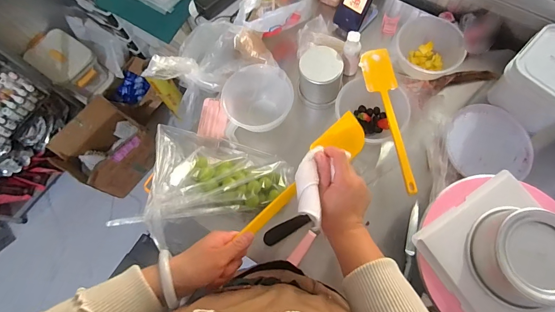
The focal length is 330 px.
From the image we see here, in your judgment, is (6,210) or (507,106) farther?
(6,210)

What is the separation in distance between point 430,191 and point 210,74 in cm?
55.2

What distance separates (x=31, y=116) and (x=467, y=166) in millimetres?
1471

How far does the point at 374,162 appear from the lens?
0.74 metres

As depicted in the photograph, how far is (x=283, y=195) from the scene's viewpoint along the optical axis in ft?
1.72

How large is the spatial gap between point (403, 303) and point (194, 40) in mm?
679

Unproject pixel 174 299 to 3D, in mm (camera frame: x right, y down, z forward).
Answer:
(-129, 181, 441)

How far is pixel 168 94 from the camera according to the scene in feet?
4.59

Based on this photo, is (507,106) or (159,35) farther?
(159,35)

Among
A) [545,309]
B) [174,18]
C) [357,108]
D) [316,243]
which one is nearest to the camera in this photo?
[545,309]

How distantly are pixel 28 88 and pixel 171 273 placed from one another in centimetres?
111.9

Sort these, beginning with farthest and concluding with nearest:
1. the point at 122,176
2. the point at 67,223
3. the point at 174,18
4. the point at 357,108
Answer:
the point at 67,223 → the point at 122,176 → the point at 174,18 → the point at 357,108

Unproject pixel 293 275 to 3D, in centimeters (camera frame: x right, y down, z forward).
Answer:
(2.9, 19.6, 55.6)

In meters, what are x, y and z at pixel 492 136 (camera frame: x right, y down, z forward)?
(0.491, -0.045, 0.726)

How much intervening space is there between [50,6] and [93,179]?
0.79 metres

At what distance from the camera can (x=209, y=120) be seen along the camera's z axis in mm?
782

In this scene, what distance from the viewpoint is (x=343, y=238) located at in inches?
18.60

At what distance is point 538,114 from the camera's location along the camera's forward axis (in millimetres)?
681

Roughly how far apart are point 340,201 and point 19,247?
159.6 cm

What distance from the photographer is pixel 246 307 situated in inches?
15.10

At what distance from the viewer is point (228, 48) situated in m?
0.75

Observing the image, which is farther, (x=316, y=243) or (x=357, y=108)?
(x=357, y=108)

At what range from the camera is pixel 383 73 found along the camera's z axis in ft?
2.34
